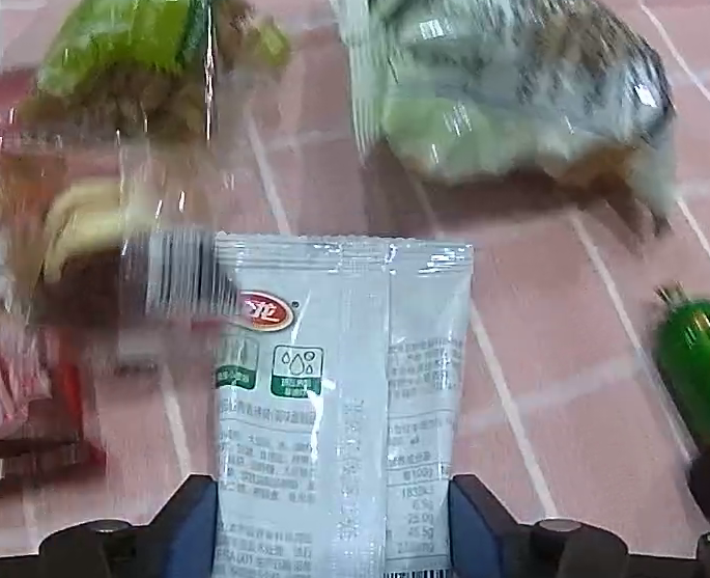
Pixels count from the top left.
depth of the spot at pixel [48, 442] I'd say 15.6 cm.
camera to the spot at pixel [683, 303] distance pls Somewhere near 18.1 cm.
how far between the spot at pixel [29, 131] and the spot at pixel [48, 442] Straight line: 7.7 cm.
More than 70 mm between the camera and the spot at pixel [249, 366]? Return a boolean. true
